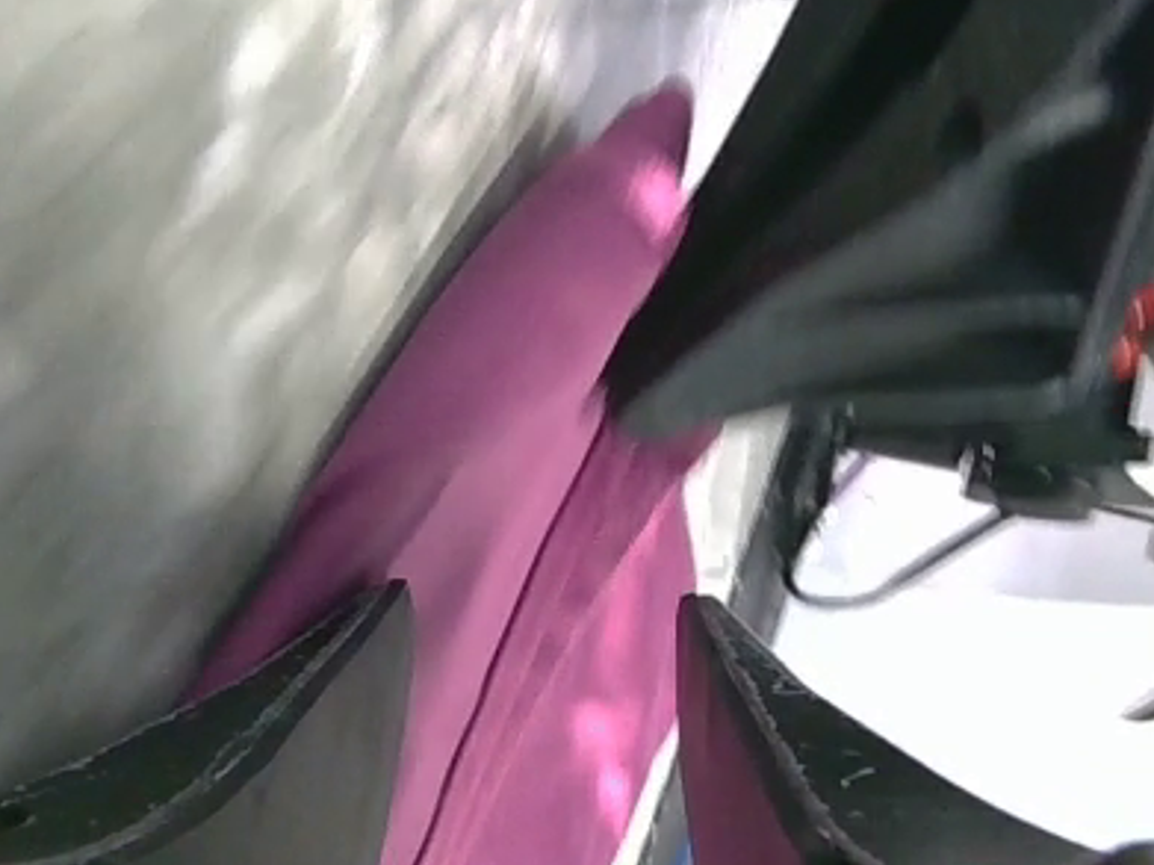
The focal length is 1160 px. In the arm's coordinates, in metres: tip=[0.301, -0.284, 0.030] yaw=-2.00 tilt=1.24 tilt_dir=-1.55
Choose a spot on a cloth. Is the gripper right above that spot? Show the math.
Cloth: pixel (479, 485)
Spot straight below the gripper: (425, 592)
Offset right in the picture ~ 0.012 m
Offset up in the picture ~ 0.011 m
Picture right, in the arm's axes = (cos(yaw), sin(yaw)) = (cos(-2.00), sin(-2.00)) = (-0.416, -0.909)
Picture up, in the arm's axes = (-sin(yaw), cos(yaw)) = (0.909, -0.416)
Move = offset right * picture right + offset up * picture up = 0.012 * (-0.416, -0.909) + 0.011 * (0.909, -0.416) = (0.005, -0.015) m
Goal = tip + move = (0.301, -0.284) + (0.005, -0.015) = (0.306, -0.299) m
Distance to move = sqrt(0.005**2 + (-0.015)**2) = 0.016 m
Lined up (within 0.02 m)? 0.016 < 0.02, so yes
